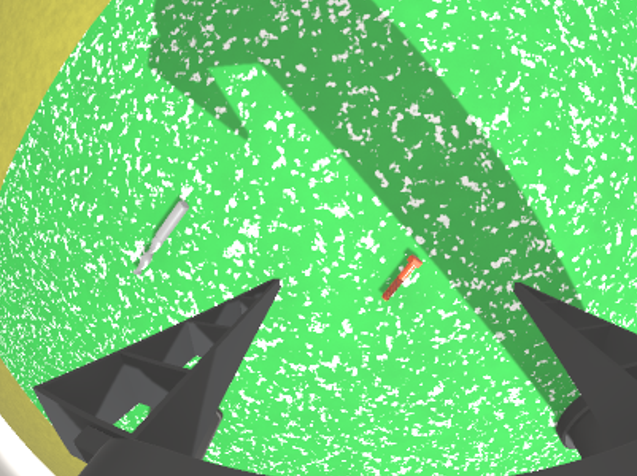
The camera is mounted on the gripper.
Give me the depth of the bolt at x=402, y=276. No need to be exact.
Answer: Roughly 233 mm
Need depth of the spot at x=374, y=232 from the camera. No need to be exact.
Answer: Roughly 235 mm
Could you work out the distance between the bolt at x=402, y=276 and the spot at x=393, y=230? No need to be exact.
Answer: Roughly 33 mm
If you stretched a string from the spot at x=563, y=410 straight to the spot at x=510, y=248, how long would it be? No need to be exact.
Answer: Roughly 211 mm
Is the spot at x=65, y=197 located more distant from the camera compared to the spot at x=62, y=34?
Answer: No
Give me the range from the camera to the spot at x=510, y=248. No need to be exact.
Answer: Roughly 221 mm
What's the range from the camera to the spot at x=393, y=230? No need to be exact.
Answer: Roughly 232 mm
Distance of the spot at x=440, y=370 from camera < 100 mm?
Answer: No
